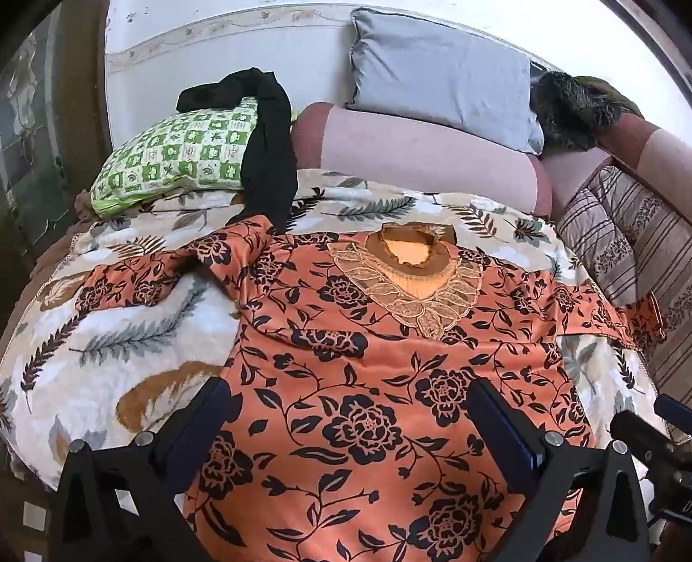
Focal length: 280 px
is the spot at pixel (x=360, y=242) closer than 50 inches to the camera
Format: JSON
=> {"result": true}
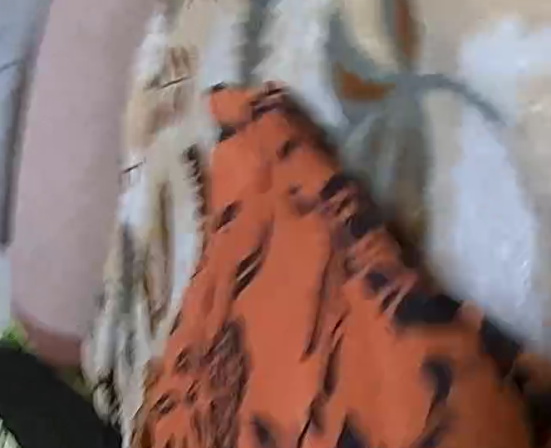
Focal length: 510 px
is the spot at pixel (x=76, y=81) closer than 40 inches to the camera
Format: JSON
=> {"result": true}
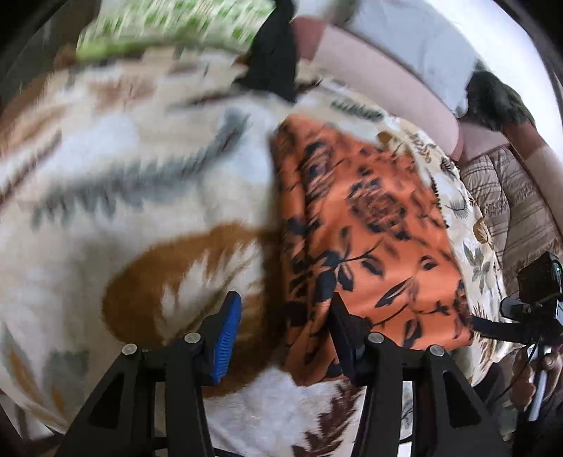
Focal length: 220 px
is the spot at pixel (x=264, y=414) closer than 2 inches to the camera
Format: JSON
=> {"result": false}
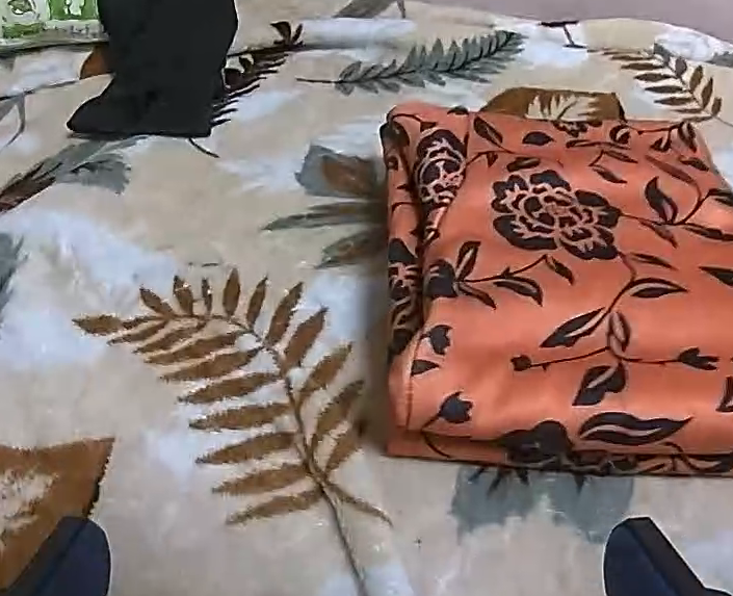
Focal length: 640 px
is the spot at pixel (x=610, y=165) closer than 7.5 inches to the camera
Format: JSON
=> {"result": false}
